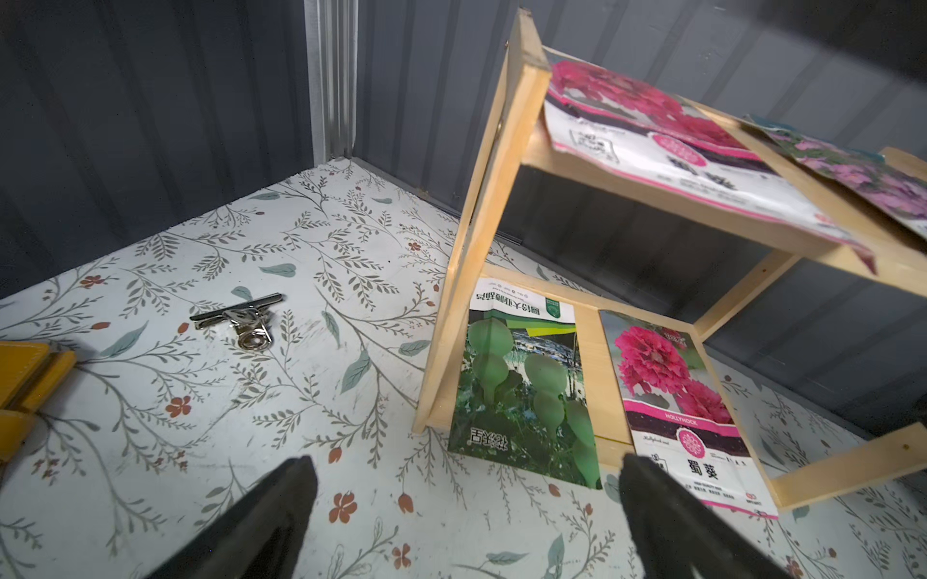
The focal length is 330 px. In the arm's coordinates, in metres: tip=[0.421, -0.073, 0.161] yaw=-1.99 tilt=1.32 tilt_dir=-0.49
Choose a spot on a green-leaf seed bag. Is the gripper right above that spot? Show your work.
Green-leaf seed bag: pixel (522, 396)
Spot straight below the gripper: (391, 573)
Error right in the image ≈ 0.082 m
Error up in the image ≈ 0.102 m
Image right, in the arm's axes = (cos(yaw), sin(yaw)) = (cos(-1.99), sin(-1.99)) = (-0.407, -0.913)
Image up, in the arm's axes = (-sin(yaw), cos(yaw)) = (0.913, -0.407)
Move = error right × image right + error up × image up = 0.082 × (-0.407, -0.913) + 0.102 × (0.913, -0.407) = (0.060, -0.116) m
Target = tip + move = (0.421, -0.073) + (0.060, -0.116) = (0.481, -0.189) m
Length of the move = √(0.060² + (-0.116)²) = 0.131 m
Lined up (within 0.02 m)? 0.131 ≥ 0.02, so no
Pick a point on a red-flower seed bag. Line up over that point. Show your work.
Red-flower seed bag: pixel (673, 401)
Spot straight below the gripper: (391, 573)
Error right in the image ≈ 0.233 m
Error up in the image ≈ 0.120 m
Image right, in the arm's axes = (cos(yaw), sin(yaw)) = (cos(-1.99), sin(-1.99)) = (-0.407, -0.913)
Image up, in the arm's axes = (-sin(yaw), cos(yaw)) = (0.913, -0.407)
Move = error right × image right + error up × image up = 0.233 × (-0.407, -0.913) + 0.120 × (0.913, -0.407) = (0.015, -0.262) m
Target = tip + move = (0.421, -0.073) + (0.015, -0.262) = (0.436, -0.335) m
Length of the move = √(0.015² + (-0.262)²) = 0.262 m
Lined up before the move (within 0.02 m)? 0.262 ≥ 0.02, so no
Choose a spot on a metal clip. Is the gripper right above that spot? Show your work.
Metal clip: pixel (240, 323)
Spot straight below the gripper: (391, 573)
Error right in the image ≈ -0.141 m
Error up in the image ≈ 0.131 m
Image right, in the arm's axes = (cos(yaw), sin(yaw)) = (cos(-1.99), sin(-1.99)) = (-0.407, -0.913)
Image up, in the arm's axes = (-sin(yaw), cos(yaw)) = (0.913, -0.407)
Move = error right × image right + error up × image up = -0.141 × (-0.407, -0.913) + 0.131 × (0.913, -0.407) = (0.177, 0.075) m
Target = tip + move = (0.421, -0.073) + (0.177, 0.075) = (0.598, 0.002) m
Length of the move = √(0.177² + 0.075²) = 0.192 m
Lined up (within 0.02 m)? 0.192 ≥ 0.02, so no
